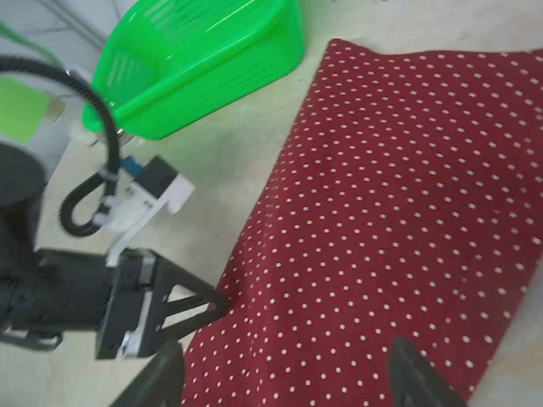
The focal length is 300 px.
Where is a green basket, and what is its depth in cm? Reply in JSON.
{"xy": [209, 38], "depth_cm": 52.2}
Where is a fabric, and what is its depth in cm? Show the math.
Pixel: (441, 150)
Endpoints: (272, 173), (525, 290)
Span in the image = sqrt((525 - 272)**2 + (290 - 173)**2) = 279 px
True span ~ 21.8 cm
Depth = focal length * true span / span in the image = 300 * 21.8 / 279 = 23.4 cm
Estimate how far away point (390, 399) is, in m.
0.200
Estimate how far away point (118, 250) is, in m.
0.233
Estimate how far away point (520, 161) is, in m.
0.217
